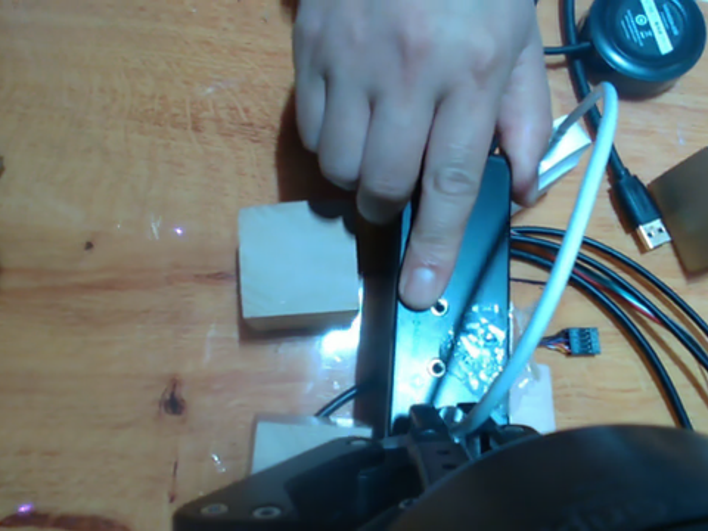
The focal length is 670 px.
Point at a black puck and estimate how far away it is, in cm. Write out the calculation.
Location: (646, 34)
Edges: (593, 48), (704, 48)
Size in pixels = 704 - 593 = 111 px
Real size ≈ 5.7 cm
Depth = focal length · real size / size in pixels = 670 · 5.7 / 111 = 34.4 cm
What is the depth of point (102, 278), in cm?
32.0
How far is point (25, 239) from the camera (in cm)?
32.2
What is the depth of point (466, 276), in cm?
24.2
